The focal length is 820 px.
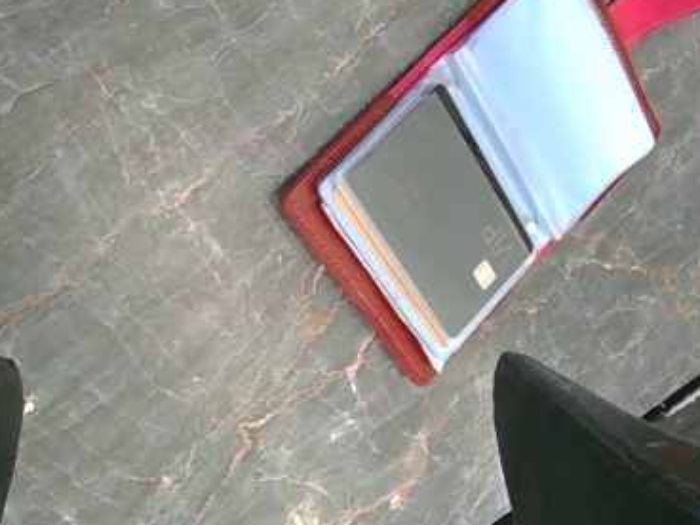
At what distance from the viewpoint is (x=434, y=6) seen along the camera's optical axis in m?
0.307

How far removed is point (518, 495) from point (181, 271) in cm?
16.7

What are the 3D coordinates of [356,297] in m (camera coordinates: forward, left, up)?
(0.308, -0.002, -0.013)

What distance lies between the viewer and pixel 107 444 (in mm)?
274

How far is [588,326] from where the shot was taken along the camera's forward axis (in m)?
0.387

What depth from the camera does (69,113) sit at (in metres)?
0.245

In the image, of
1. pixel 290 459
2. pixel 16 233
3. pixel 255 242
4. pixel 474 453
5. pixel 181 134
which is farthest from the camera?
pixel 474 453

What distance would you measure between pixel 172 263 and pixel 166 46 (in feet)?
0.232

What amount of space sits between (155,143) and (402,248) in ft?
0.328

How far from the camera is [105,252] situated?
0.853ft

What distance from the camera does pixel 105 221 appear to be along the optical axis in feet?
0.847

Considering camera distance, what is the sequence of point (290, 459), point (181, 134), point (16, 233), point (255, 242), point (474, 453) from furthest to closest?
point (474, 453), point (290, 459), point (255, 242), point (181, 134), point (16, 233)

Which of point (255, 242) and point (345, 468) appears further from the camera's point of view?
point (345, 468)

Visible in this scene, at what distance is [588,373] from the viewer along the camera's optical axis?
0.394m

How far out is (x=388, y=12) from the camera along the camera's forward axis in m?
0.298

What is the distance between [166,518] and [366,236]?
0.410 ft

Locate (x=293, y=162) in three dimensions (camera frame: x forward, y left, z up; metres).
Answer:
(0.289, 0.020, 0.035)

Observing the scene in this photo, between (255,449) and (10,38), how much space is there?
0.549 feet

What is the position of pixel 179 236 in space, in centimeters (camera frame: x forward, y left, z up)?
(27.3, 5.8, 0.9)

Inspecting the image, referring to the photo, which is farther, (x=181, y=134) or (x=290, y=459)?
(x=290, y=459)

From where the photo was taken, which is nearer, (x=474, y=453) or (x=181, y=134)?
(x=181, y=134)

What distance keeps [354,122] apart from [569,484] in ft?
0.661

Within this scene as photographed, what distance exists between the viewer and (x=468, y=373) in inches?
13.95
